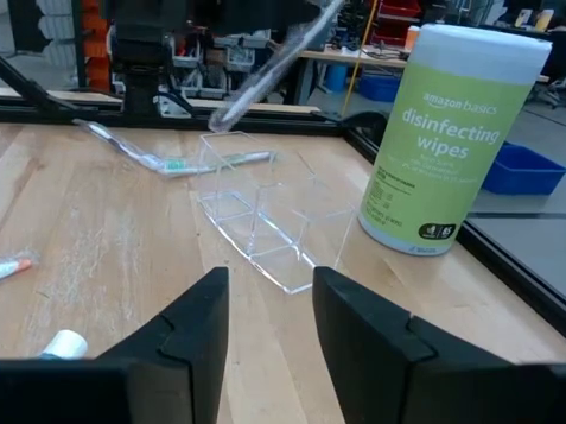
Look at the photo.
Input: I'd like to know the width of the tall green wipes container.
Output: about 9.8 cm
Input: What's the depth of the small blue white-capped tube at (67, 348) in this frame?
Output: about 24.1 cm
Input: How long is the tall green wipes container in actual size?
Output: about 20.9 cm
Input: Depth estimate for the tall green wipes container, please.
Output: about 30.7 cm
